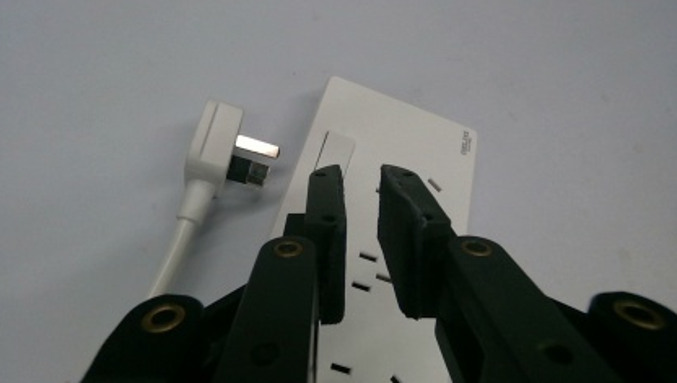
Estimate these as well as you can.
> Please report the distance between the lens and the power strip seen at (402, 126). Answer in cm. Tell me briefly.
The power strip seen at (402, 126) lies at roughly 17.7 centimeters from the camera.
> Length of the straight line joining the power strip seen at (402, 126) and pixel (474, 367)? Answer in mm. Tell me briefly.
Measured in 3D, the distance from the power strip seen at (402, 126) to pixel (474, 367) is 130 millimeters.
